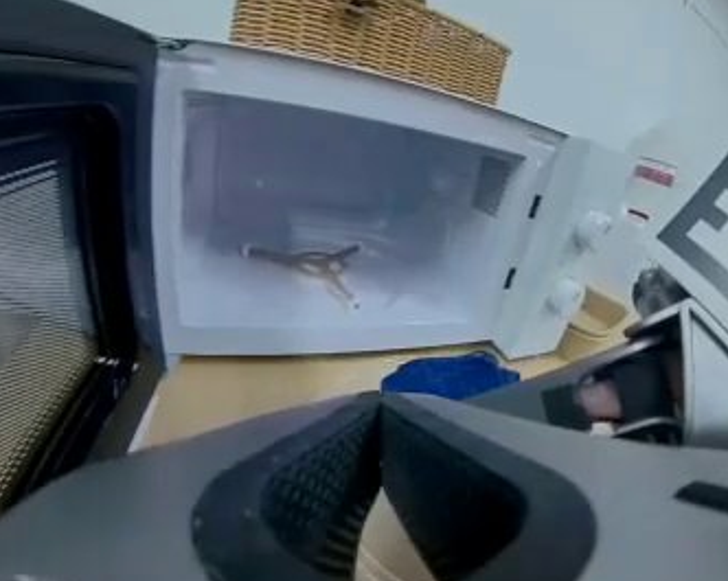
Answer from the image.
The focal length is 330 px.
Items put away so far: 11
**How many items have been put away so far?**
So far, 11 items have been put away.

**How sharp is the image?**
Somewhat blurry and soft

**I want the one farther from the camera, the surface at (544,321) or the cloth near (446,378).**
The surface at (544,321) is the more distant one.

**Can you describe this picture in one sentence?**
A gripper faces an open, white microwave with a turntable support ring inside, with a wicker basket on top and a blue item on the surface in front.

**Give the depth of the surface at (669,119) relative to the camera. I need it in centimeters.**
Estimated at 121.2 centimeters.

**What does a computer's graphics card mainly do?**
Renders images for the display

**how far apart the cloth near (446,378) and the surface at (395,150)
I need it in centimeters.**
Just about 41.0 centimeters.

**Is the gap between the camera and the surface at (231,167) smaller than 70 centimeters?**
Yes

